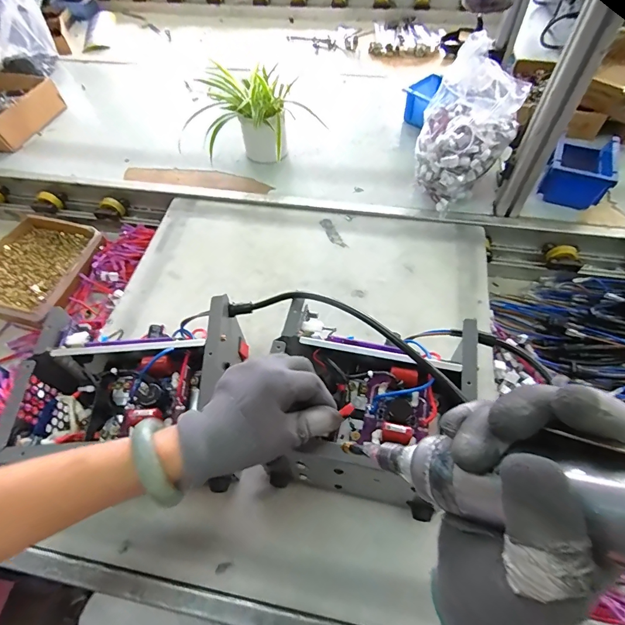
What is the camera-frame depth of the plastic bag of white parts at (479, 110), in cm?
67.4
